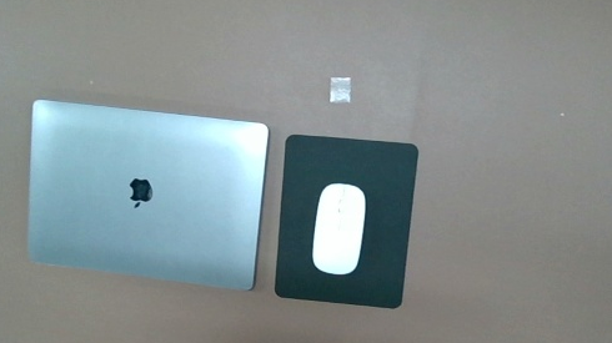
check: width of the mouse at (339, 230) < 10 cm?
yes
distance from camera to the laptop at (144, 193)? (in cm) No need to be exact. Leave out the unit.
61
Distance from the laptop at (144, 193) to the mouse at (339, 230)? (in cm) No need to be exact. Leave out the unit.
25
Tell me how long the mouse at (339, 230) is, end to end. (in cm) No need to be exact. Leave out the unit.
11
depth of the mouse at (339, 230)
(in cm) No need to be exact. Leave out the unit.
61
